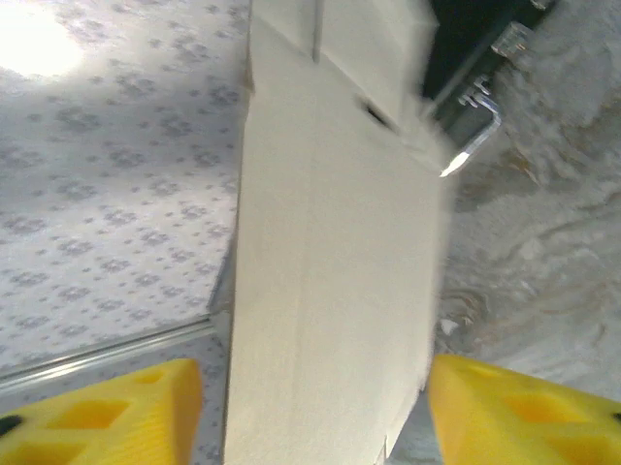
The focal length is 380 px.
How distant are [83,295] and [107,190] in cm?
24.6

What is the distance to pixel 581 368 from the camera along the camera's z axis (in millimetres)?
346

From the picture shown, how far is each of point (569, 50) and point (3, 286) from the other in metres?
0.802

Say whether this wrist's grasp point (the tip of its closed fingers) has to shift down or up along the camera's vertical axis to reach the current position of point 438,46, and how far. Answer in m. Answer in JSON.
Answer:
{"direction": "up", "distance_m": 0.208}

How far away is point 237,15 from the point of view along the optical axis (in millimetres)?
512

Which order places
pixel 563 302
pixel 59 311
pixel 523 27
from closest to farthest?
1. pixel 523 27
2. pixel 563 302
3. pixel 59 311

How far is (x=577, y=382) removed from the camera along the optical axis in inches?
13.77

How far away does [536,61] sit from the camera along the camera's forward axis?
34.5 cm

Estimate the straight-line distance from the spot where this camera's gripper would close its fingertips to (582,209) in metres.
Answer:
0.342

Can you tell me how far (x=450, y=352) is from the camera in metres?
0.448

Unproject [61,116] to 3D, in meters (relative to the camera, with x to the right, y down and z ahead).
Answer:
(-0.320, -0.149, 0.479)

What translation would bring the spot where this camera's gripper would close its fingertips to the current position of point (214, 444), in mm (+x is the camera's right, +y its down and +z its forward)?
(-203, 407, 692)

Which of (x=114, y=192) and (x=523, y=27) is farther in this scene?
(x=114, y=192)

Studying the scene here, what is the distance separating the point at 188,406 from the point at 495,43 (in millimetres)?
360

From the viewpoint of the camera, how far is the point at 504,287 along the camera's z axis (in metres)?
0.391

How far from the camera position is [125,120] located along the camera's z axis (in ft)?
1.731

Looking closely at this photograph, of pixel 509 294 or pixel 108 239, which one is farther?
pixel 108 239

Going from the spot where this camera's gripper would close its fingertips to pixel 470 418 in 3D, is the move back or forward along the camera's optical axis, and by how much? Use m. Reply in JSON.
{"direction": "back", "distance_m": 0.022}

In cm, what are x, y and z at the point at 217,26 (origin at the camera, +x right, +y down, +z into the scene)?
(-12.7, -27.9, 50.8)

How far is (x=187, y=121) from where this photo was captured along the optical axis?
0.581 metres

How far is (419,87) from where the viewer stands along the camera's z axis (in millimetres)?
366

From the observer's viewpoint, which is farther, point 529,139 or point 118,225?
point 118,225

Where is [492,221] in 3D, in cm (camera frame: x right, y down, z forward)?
(18.8, -1.2, 39.3)

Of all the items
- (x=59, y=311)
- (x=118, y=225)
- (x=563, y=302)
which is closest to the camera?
(x=563, y=302)

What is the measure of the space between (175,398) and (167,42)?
1.713 feet

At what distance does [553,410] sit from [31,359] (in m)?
0.924

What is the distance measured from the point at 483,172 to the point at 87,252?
62.3 cm
